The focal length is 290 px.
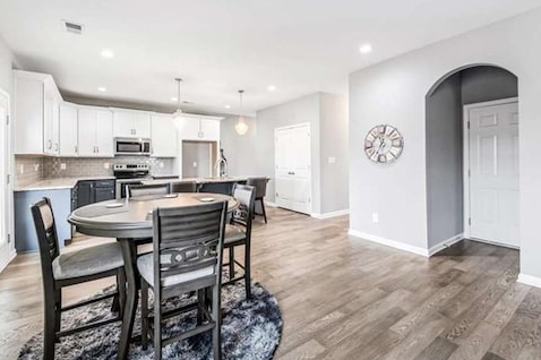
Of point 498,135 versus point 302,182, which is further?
point 302,182

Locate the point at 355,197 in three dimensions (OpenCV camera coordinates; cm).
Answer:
(130, 25, 447)

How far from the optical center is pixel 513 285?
2.81m

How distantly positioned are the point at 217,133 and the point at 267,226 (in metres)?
3.26

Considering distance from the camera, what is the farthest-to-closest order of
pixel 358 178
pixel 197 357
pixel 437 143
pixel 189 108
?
pixel 189 108 > pixel 358 178 > pixel 437 143 > pixel 197 357

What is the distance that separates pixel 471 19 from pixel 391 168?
1.87 meters

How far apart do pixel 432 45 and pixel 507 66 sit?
830mm

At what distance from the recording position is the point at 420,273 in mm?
3128

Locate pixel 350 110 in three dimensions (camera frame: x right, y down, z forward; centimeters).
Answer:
(123, -109, 445)

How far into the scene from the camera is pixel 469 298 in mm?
2586

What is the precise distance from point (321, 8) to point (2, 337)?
3.52 m

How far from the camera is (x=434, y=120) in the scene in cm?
366

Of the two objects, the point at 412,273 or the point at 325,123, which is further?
the point at 325,123

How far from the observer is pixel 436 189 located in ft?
12.3

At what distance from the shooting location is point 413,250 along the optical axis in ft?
12.3

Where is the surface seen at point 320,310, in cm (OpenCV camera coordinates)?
(40, 104, 240)

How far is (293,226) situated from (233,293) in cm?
260

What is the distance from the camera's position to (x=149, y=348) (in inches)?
76.0

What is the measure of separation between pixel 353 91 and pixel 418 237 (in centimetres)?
226

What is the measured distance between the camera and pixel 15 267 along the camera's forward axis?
327 cm

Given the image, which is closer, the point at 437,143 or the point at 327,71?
the point at 437,143

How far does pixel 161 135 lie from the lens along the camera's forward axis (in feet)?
21.9

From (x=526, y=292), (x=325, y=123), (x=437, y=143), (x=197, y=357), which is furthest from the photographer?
(x=325, y=123)
